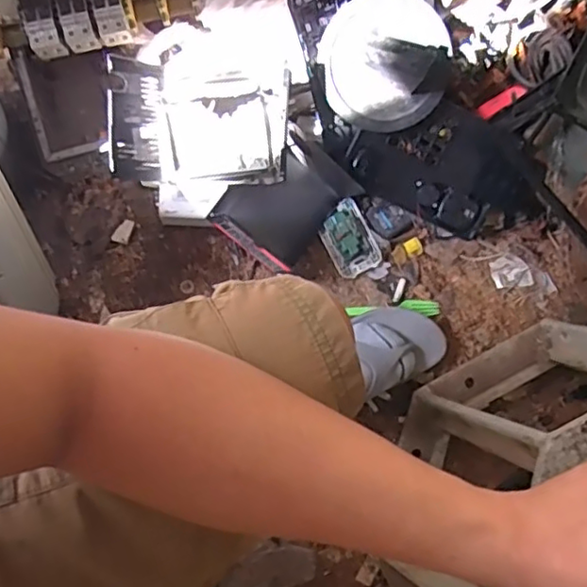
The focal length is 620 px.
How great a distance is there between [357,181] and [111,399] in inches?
23.91

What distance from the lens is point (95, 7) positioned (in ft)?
2.514

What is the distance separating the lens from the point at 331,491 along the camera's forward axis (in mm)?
288

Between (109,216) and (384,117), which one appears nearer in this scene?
(384,117)

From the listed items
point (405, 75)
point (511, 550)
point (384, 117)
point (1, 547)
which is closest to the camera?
point (511, 550)

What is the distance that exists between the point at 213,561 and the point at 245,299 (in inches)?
6.18

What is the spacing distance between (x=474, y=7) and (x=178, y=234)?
0.509 meters

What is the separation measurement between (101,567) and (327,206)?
2.022 feet

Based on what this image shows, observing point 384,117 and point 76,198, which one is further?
point 76,198

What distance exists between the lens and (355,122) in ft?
2.638

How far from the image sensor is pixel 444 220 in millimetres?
840

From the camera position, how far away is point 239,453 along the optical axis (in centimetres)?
28.9

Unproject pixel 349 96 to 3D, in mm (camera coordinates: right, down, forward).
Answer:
(72, -253, 794)

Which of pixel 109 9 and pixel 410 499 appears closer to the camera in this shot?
pixel 410 499

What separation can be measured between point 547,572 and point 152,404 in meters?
0.190

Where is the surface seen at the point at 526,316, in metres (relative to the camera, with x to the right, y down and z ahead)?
(0.324, 0.032, 0.859)

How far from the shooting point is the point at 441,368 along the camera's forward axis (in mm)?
848

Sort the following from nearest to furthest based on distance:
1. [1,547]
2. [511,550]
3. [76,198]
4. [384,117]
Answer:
[511,550], [1,547], [384,117], [76,198]

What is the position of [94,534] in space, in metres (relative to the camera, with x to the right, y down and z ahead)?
(-0.113, 0.137, 0.352)

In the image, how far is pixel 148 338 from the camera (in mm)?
303

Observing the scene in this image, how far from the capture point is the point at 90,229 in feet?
2.907

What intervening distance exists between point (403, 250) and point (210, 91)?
341 millimetres

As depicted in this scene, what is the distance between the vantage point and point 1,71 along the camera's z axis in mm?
902
